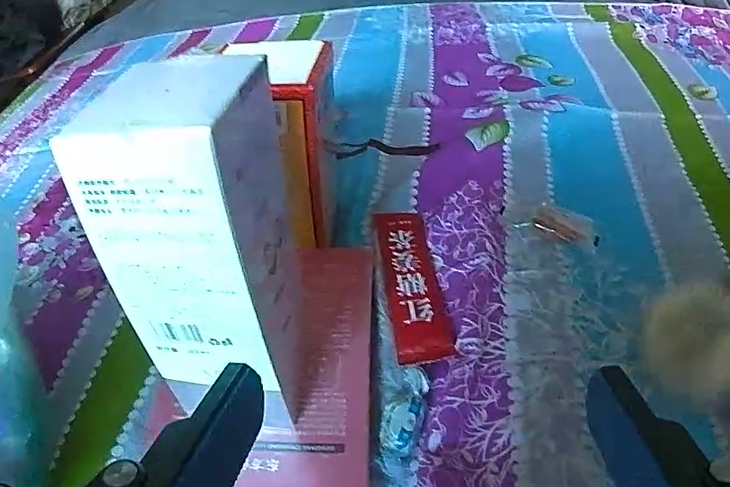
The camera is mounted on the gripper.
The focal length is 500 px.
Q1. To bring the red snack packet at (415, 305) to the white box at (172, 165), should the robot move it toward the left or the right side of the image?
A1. Left

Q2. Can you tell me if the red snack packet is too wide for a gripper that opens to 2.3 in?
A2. No

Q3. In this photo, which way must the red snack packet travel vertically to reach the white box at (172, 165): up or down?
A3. Up

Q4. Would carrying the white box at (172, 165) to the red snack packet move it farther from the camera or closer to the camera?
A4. Farther

